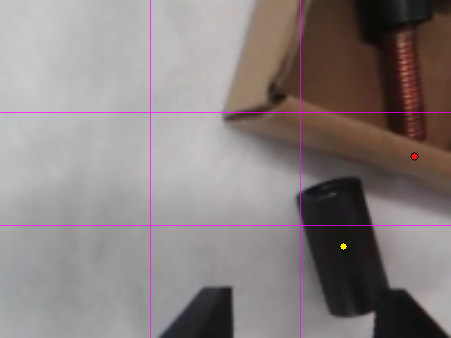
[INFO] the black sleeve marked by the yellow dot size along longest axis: 4 centimetres
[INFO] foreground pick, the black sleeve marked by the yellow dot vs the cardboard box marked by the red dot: the cardboard box
